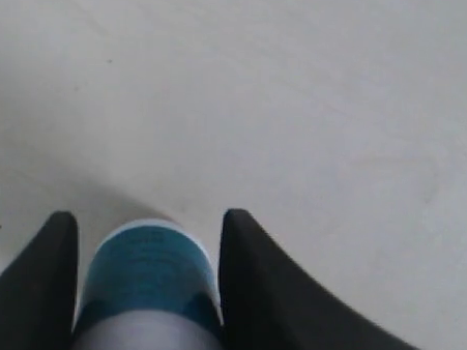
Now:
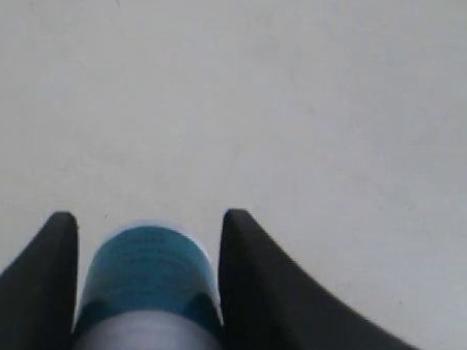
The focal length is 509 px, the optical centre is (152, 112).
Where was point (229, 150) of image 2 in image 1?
[392, 194]
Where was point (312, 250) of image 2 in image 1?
out of view
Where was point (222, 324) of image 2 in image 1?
on the gripper
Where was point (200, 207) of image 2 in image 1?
hidden
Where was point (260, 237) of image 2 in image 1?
on the gripper
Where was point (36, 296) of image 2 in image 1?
on the gripper
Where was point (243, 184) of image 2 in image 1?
[416, 260]
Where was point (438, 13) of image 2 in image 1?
out of view
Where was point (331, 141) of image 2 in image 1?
out of view
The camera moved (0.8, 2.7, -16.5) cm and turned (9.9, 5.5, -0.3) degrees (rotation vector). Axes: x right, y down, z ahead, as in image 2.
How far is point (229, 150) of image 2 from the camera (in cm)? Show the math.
In image 1: (392, 194)
Lens distortion: small
Corrected for the turn = (392, 194) rotated by (-9.9, -5.5, 0.3) degrees = (343, 284)
Parallax in y = 284 - 150 = 134 px
Pixels from centre = 284 - 112 = 172 px
Depth = (focal length × move down - pixels from centre × move ahead) / parallax = (509 × 2.7 - 172 × (-16.5)) / 134 = (1374.3 - (-2838)) / 134 = 4212.3 / 134 = 31.4 cm
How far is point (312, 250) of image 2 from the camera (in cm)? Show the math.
In image 1: out of view, so can't triangulate
Depth by eye ≈ 32.5 cm
